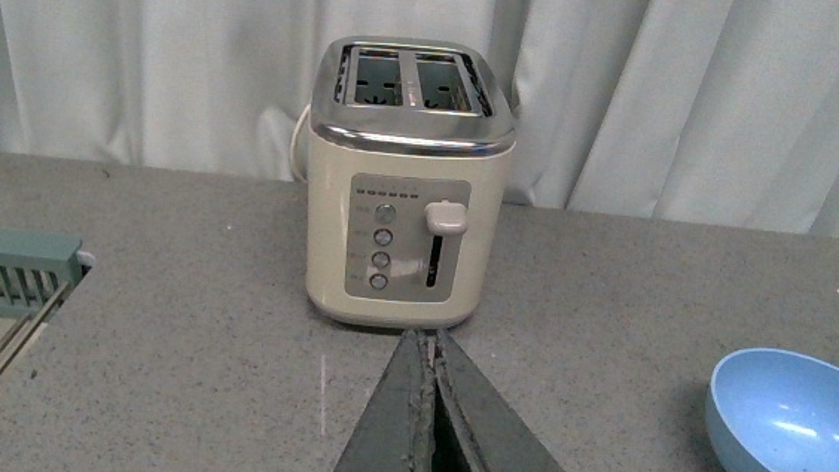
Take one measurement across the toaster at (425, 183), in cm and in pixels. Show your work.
Actual size ≈ 14.2 cm
Edge pixels: (308, 178), (502, 187)
Size in the image = √((502 − 308)² + (187 − 178)²) = 194 px
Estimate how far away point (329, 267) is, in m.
0.465
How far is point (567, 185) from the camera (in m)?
0.697
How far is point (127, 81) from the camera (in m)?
0.694
